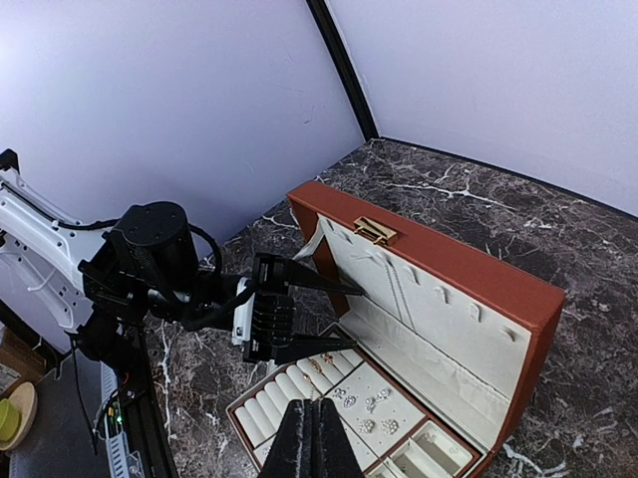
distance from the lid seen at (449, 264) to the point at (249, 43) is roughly 68.7 centimetres
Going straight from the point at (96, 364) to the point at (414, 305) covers 67.6 centimetres.
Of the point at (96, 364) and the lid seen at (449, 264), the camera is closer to the lid seen at (449, 264).
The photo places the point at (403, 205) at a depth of 59.1 centimetres.
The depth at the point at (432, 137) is 70.6 centimetres.
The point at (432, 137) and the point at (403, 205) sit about 22.8 centimetres from each other.
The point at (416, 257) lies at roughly 20.1 centimetres from the camera.
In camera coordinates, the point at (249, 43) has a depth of 66.2 centimetres.
